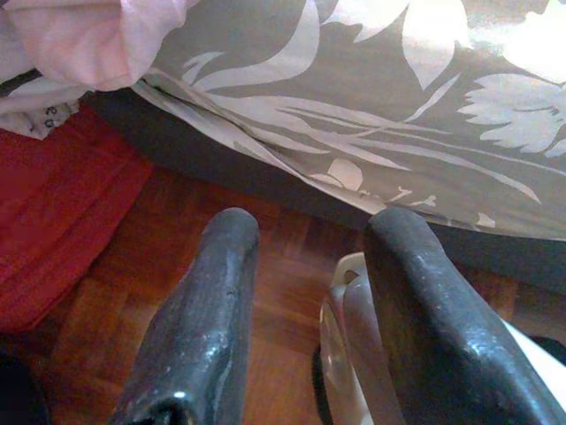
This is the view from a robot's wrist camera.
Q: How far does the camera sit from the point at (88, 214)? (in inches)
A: 18.1
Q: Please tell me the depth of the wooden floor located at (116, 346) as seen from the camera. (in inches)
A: 19.9
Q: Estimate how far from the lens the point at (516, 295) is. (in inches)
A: 20.8
